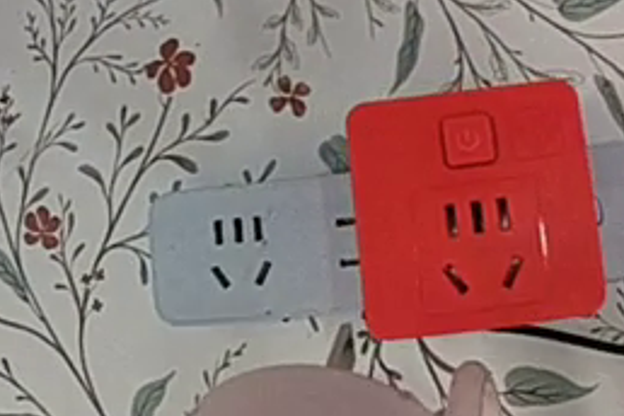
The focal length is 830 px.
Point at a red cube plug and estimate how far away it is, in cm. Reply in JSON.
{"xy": [472, 180], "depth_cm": 19.5}
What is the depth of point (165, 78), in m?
0.303
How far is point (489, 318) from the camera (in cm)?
18.7
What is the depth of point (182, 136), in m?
0.297
